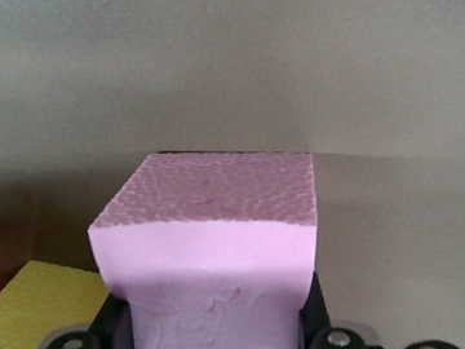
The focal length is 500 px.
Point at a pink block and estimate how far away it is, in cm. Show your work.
Position in the image: (206, 239)
Opposite edges: (110, 286), (309, 286)
Size in pixels = 309 - 110 = 199 px
Physical size ~ 5.1 cm
Distance = focal length * physical size / size in pixels = 500 * 5.1 / 199 = 12.8 cm
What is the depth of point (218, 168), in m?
0.163
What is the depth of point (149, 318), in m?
0.130
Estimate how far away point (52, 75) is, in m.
0.185
